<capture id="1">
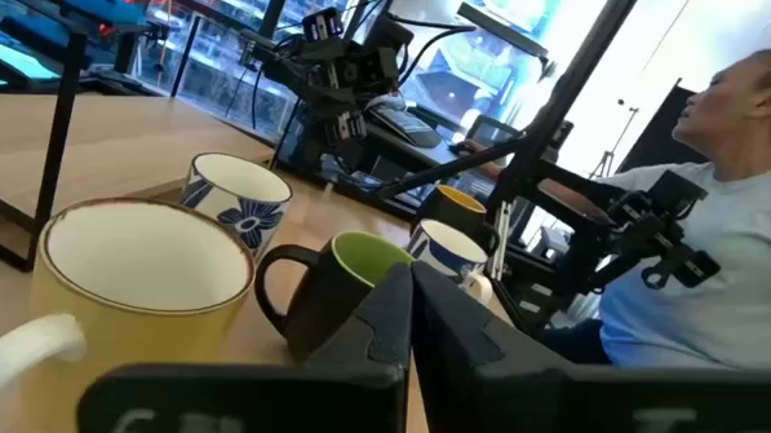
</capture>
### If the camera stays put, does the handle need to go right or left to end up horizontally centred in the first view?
right

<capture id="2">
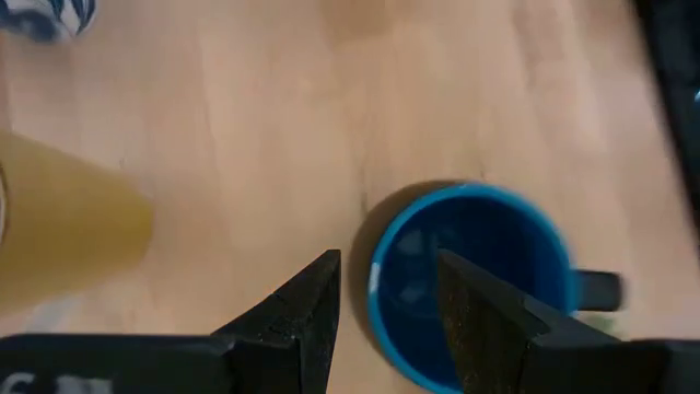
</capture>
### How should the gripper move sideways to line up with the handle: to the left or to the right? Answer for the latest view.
right

